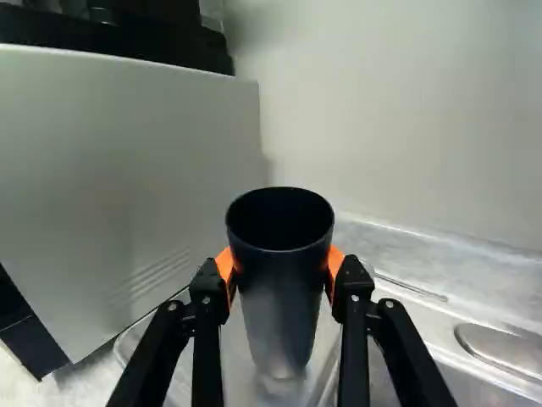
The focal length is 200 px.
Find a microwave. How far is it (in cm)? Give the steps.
Pixel: (126, 186)
Opposite edges: (135, 60), (135, 320)
Size in the image = 320 - 60 = 260 px
Real size ≈ 30.2 cm
Depth = focal length × real size / size in the image = 200 × 30.2 / 260 = 23.2 cm
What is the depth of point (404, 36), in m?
0.27
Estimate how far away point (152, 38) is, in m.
0.23
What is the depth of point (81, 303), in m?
0.21
